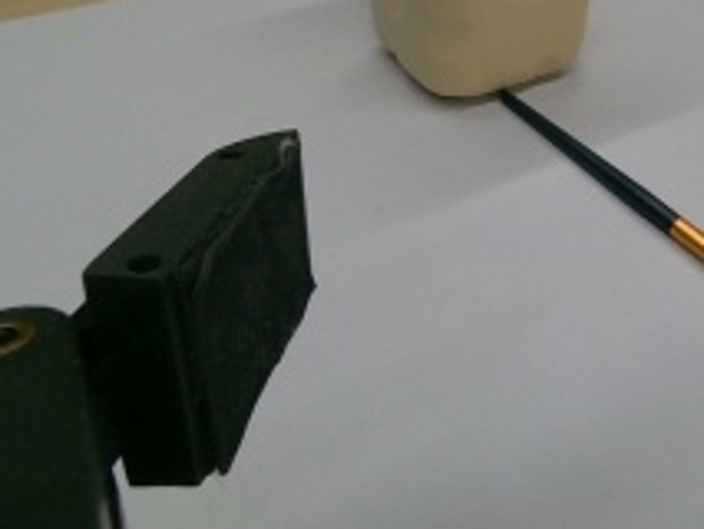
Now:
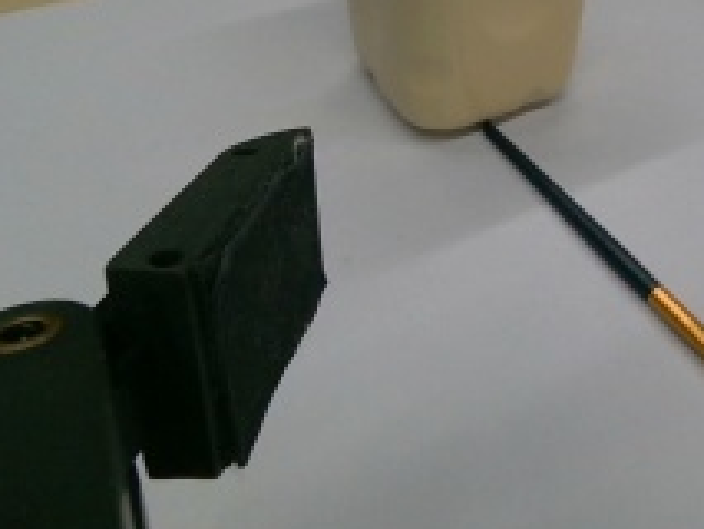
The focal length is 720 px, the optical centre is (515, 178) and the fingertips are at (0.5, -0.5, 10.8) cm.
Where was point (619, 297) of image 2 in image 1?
[639, 235]
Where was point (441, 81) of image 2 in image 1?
[461, 42]
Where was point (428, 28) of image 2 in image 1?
out of view
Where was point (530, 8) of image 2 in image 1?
out of view
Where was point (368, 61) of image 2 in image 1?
[389, 42]
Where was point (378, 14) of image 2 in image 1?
out of view
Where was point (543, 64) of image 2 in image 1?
[556, 32]
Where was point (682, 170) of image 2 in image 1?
[693, 127]
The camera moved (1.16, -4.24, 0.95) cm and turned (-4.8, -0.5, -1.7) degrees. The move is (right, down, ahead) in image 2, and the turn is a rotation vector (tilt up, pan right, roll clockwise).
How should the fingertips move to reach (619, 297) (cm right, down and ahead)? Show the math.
Match in image 1: (639, 235)
Lens distortion: small
Corrected for the turn = (639, 235) rotated by (4.8, 0.5, 1.7) degrees = (644, 178)
Disparity in y = 178 - 297 = -119 px
Pixels from centre = 178 - 178 = 0 px
Depth = (focal length * move down - pixels from centre * move ahead) / disparity = (720 * (-4.24) - 0 * 0.95) / (-119) = (-3052.8 - 0) / (-119) = -3052.8 / (-119) = 25.7 cm
Right of the camera = (x - centre x) * depth / focal length = (619 - 515) * 25.7 / 720 = 3.7 cm
Down from the camera = (y - centre y) * depth / focal length = (297 - 178) * 25.7 / 720 = 4.2 cm
From the fingertips = (right, down, depth) - fingertips = (3.7, 4.2, 25.7) - (0.5, -0.5, 10.8) = (3.2, 4.7, 14.9) cm
Between the fingers? no
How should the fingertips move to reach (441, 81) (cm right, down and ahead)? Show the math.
Match in image 1: (461, 42)
Lens distortion: small
Corrected for the turn = (461, 42) rotated by (4.8, 0.5, 1.7) degrees = (471, -23)
Disparity in y = -23 - 81 = -104 px
Pixels from centre = -23 - 178 = -201 px
Depth = (focal length * move down - pixels from centre * move ahead) / disparity = (720 * (-4.24) - (-201) * 0.95) / (-104) = (-3052.8 - (-190.95)) / (-104) = -2861.85 / (-104) = 27.5 cm
Right of the camera = (x - centre x) * depth / focal length = (441 - 515) * 27.5 / 720 = -2.8 cm
Down from the camera = (y - centre y) * depth / focal length = (81 - 178) * 27.5 / 720 = -3.7 cm
From the fingertips = (right, down, depth) - fingertips = (-2.8, -3.7, 27.5) - (0.5, -0.5, 10.8) = (-3.3, -3.2, 16.7) cm
Between the fingers? no
